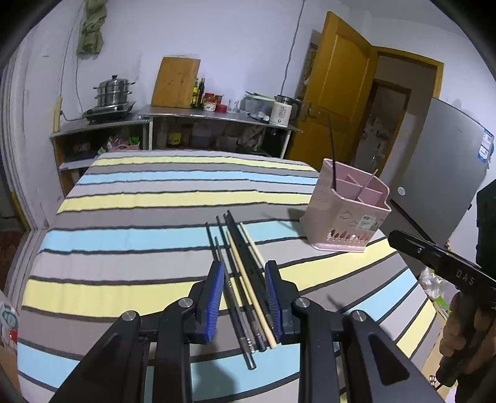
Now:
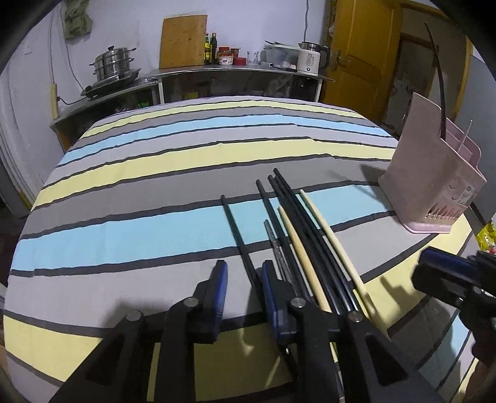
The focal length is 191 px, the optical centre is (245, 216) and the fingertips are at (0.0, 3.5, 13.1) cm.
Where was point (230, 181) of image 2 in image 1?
[202, 215]
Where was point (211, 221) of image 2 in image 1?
[191, 234]
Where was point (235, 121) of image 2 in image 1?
[208, 175]
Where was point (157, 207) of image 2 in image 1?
[161, 225]
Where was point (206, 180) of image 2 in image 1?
[188, 214]
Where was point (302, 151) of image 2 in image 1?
[248, 199]
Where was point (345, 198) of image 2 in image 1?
[268, 228]
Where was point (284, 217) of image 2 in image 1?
[228, 235]
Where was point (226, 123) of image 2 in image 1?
[202, 176]
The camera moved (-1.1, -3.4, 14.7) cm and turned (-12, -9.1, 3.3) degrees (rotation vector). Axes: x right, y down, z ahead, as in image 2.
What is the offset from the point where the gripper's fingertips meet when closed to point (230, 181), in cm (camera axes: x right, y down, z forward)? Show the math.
Same point in image 1: (202, 215)
Lens distortion: small
Without the rotation = (202, 215) rotated by (12, 9.1, -3.3) degrees = (231, 176)
Shift in y = 176 - 181 = -5 px, too small to triangulate
Depth: about 18.5 cm
Right of the camera = (x - centre x) * depth / focal length = (230 - 245) * 18.5 / 191 = -1.5 cm
Down from the camera = (y - centre y) * depth / focal length = (181 - 216) * 18.5 / 191 = -3.4 cm
Offset = (right, down, depth) - fingertips = (-1.5, -3.4, 18.5) - (0.0, 3.5, 13.1) = (-1.5, -6.9, 5.4) cm
If I closed now, would that point be between the fingertips? no
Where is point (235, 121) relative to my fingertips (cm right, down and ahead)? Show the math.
Same point in image 1: (208, 175)
Lens distortion: too large to triangulate
Depth: about 28.5 cm
Right of the camera: about -1.7 cm
Down from the camera: about -15.6 cm
Offset = (right, down, depth) - fingertips = (-1.7, -15.6, 28.5) - (0.0, 3.5, 13.1) = (-1.7, -19.1, 15.4) cm
If I closed now, would that point be between the fingertips? no
